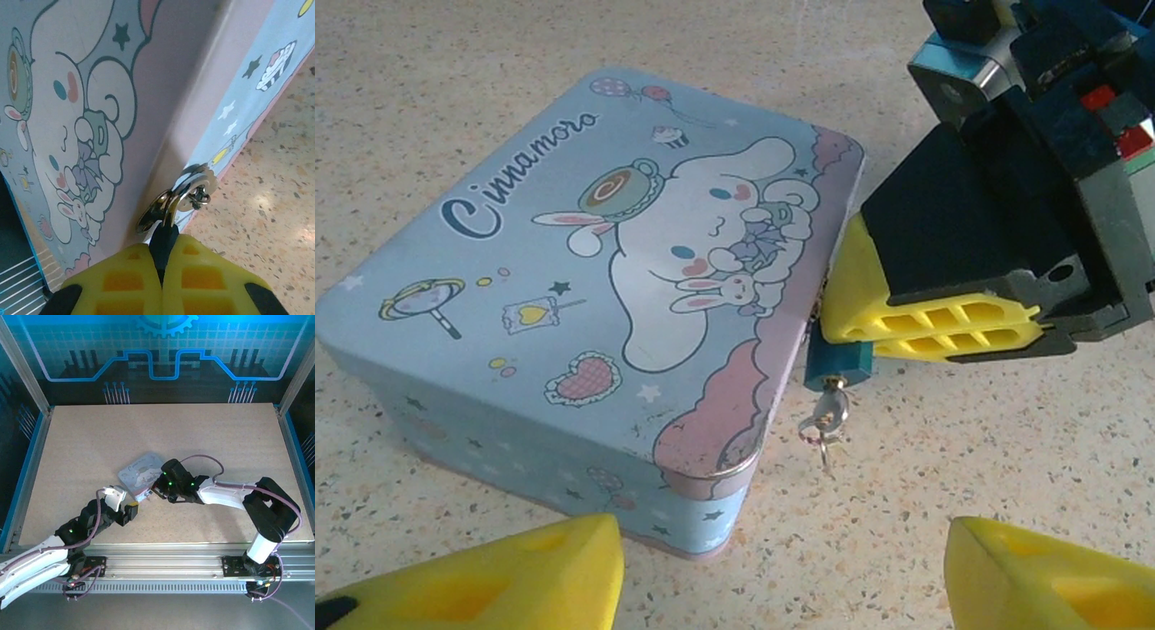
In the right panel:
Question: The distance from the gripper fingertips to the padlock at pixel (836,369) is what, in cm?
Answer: 10.0

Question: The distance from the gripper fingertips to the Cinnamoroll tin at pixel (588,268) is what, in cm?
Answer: 12.0

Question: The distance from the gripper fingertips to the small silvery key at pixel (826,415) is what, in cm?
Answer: 10.2

